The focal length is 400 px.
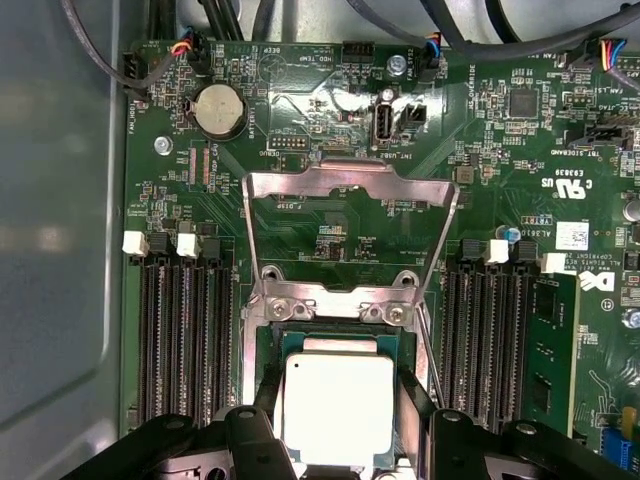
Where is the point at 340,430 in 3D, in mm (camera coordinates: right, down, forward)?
(9, 72, 154)

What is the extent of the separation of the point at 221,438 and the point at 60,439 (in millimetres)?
75

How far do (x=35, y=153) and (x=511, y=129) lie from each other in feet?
0.566

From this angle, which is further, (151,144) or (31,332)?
(151,144)

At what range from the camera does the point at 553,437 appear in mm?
96

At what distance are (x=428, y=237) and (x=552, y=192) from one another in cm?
5.4

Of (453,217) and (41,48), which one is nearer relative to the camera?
(41,48)

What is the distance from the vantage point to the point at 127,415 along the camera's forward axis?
0.168m

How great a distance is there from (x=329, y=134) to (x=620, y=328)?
14.5 cm

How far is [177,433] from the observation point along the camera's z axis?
0.311ft

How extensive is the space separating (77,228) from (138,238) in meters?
0.021

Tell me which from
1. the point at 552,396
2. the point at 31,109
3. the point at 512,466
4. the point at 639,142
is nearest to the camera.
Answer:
the point at 512,466

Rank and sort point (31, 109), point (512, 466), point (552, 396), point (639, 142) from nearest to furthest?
1. point (512, 466)
2. point (31, 109)
3. point (552, 396)
4. point (639, 142)

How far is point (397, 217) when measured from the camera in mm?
164

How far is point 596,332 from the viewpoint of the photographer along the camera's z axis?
0.535 feet

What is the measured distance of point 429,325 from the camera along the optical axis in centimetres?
16.3

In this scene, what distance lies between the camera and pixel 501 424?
0.161 m

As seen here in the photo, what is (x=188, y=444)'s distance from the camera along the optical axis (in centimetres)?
9.6

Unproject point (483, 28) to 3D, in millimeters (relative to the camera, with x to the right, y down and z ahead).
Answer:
(73, -97, 174)

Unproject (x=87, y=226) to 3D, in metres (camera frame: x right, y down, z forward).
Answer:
(-0.087, -0.008, 0.148)

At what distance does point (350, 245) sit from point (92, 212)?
0.101 m

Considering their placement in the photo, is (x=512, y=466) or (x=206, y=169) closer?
(x=512, y=466)

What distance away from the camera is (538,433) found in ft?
0.322
